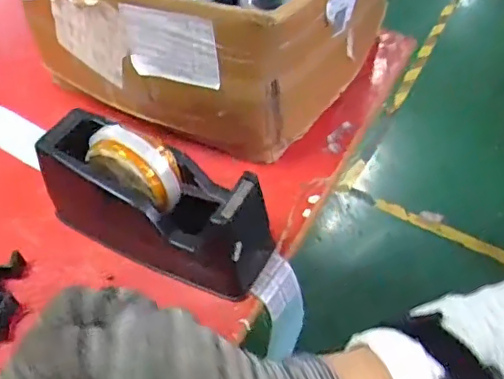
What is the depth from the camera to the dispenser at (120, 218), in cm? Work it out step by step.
Edge pixels: (37, 158), (274, 249)
True size across the line of sight ≈ 21.4 cm
Apparent size = √((274 − 37)² + (249 − 158)²) = 254 px
Focal length ≈ 530 px
Distance = focal length × true size / apparent size = 530 × 21.4 / 254 = 44.7 cm
